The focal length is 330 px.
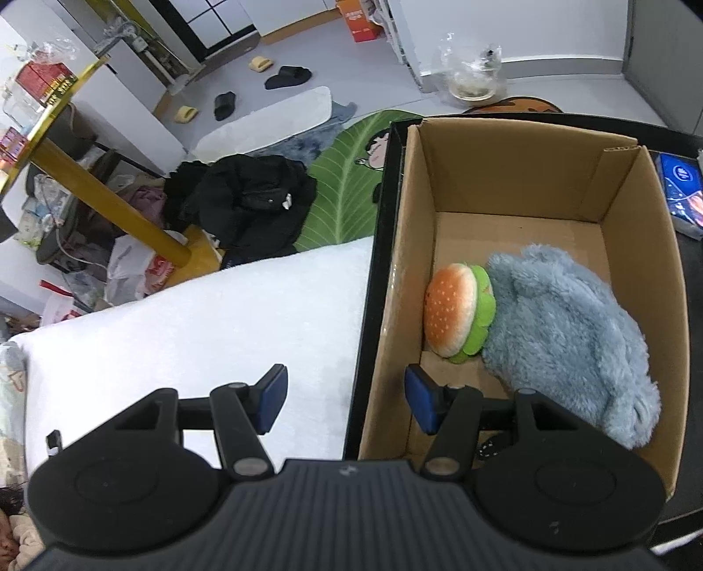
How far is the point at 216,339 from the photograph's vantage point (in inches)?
11.22

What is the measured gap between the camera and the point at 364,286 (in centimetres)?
25.4

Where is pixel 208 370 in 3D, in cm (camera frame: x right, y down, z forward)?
(-12.8, 7.3, 27.7)

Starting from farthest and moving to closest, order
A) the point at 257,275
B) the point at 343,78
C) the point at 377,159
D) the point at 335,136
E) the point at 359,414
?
1. the point at 343,78
2. the point at 335,136
3. the point at 377,159
4. the point at 257,275
5. the point at 359,414

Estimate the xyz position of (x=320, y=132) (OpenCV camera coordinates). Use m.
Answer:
(-0.092, -0.551, 1.031)

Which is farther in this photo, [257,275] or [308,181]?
[308,181]

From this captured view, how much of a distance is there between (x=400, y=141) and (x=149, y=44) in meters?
2.662

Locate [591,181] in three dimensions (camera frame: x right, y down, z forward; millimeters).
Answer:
(161, -73, 161)

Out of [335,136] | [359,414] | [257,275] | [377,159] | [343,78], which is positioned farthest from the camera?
[343,78]

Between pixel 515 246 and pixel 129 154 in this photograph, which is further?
pixel 129 154

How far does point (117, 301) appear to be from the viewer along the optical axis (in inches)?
35.59

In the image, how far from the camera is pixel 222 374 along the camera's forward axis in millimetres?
271

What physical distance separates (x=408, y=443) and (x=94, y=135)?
1311mm

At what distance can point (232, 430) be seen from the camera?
0.072 metres

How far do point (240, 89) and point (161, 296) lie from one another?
1.605m

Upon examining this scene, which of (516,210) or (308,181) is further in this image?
(308,181)

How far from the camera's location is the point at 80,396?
0.340m

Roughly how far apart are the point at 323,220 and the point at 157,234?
50.1cm

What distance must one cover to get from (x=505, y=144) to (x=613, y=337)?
0.127m

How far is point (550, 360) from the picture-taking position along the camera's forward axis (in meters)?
0.126

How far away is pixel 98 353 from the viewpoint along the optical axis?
1.148 feet

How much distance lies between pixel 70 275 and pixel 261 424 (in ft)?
4.492

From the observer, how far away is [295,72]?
3.936ft
